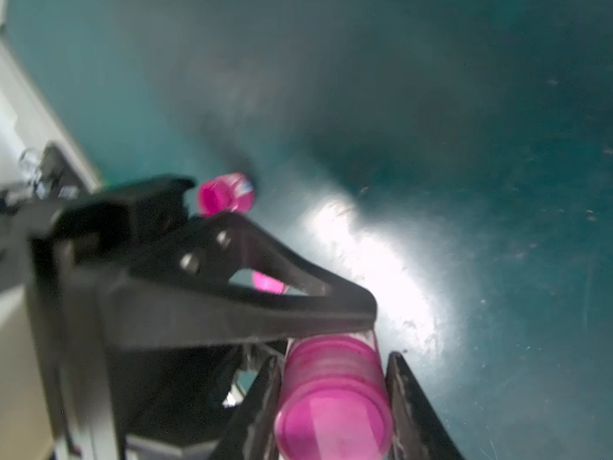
What is the separation between the fingertips and the pink lid in m?

0.018 m

